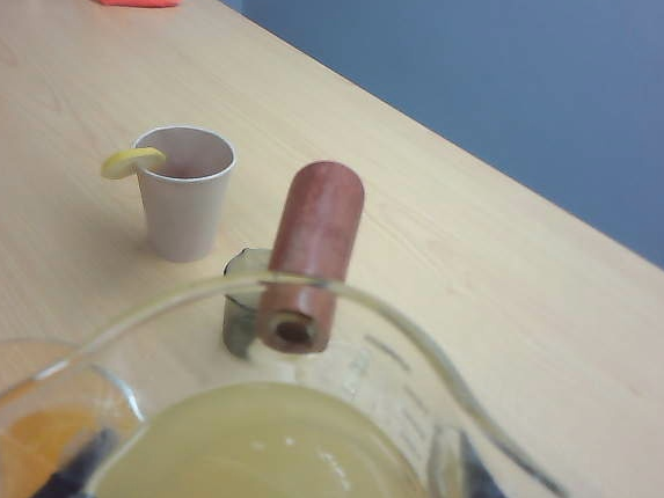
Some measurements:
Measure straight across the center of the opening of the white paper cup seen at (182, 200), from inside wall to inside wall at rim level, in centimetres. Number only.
6.8

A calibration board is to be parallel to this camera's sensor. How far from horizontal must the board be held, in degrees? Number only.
49

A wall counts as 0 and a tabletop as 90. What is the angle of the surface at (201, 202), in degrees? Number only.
8

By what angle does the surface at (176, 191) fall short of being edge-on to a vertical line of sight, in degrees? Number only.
9

